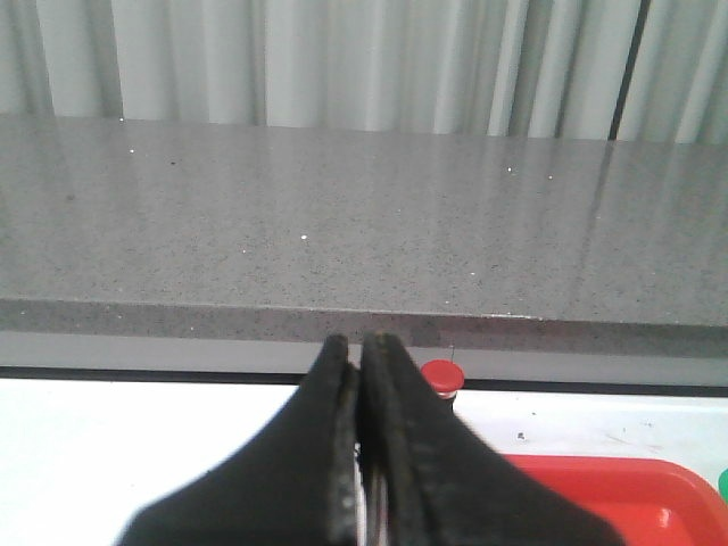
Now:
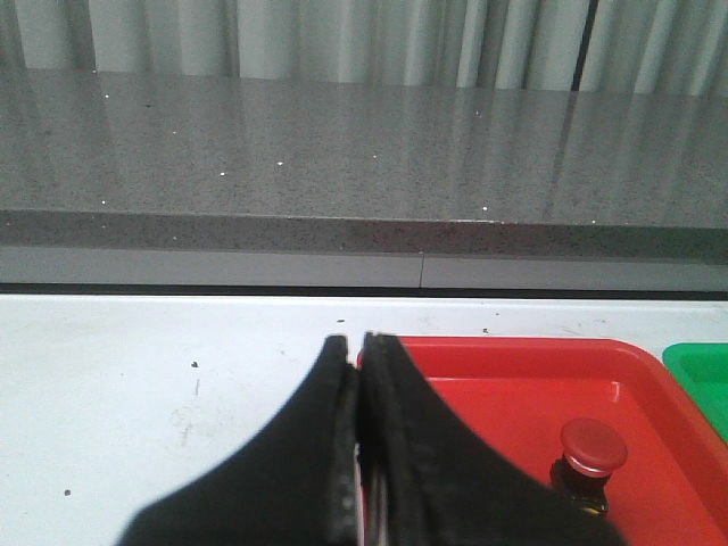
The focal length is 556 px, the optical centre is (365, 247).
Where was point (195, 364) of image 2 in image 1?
hidden
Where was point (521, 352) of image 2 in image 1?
[563, 476]
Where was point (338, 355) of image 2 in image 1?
on the gripper
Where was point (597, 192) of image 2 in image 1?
[643, 277]
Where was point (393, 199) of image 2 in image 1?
[421, 285]
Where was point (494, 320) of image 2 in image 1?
[530, 421]
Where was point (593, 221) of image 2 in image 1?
[639, 317]
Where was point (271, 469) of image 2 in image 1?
on the gripper
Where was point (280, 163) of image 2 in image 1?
[304, 237]
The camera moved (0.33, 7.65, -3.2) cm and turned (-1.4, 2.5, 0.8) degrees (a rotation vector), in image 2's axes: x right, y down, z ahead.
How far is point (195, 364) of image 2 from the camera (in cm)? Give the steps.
Match in image 1: hidden, so can't triangulate
Depth ≈ 49.8 cm
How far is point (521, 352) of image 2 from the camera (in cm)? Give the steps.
Match in image 1: (563, 476)
Lens distortion: small
Without the rotation = (563, 476) rotated by (1.4, -2.5, -0.8) degrees = (537, 455)
Parallax in y = 455 - 352 = 103 px
Pixels from centre = 455 - 247 = 208 px
Depth = (focal length · move down - pixels from centre · move ahead) / parallax = (556 · 7.65 - 208 · (-3.2)) / 103 = (4253.4 - (-665.6)) / 103 = 4919 / 103 = 47.8 cm
